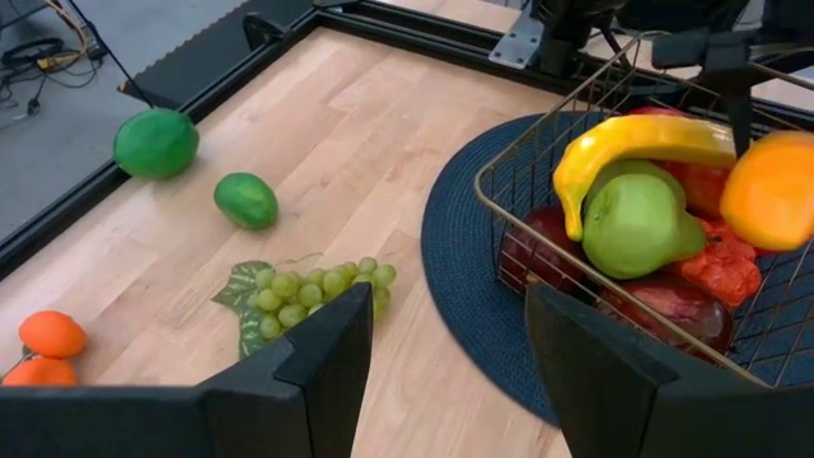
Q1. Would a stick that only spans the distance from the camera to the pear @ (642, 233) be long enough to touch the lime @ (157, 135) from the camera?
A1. no

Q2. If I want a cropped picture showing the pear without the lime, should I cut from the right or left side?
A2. left

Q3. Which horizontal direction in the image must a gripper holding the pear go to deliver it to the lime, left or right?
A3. left

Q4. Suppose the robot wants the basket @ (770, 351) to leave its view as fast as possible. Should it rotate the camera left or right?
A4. left

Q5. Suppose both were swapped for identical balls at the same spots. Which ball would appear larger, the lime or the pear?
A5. the pear

